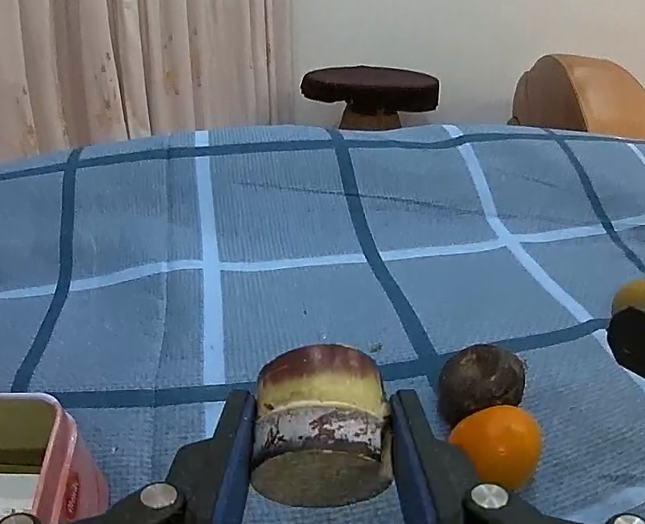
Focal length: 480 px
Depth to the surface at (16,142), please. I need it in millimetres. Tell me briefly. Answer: Maybe 1015 mm.
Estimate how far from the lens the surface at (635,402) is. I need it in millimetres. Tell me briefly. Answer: It's 196 mm away.
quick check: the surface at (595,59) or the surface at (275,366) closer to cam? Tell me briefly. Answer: The surface at (275,366), it seems.
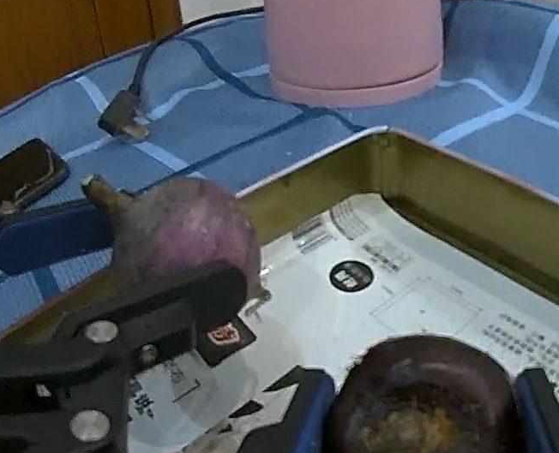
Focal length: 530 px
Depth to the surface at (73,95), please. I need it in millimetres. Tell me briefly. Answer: Maybe 414 mm.
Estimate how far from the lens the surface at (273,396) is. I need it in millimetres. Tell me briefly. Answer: It's 182 mm away.
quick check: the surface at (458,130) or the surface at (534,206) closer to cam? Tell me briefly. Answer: The surface at (534,206), it seems.
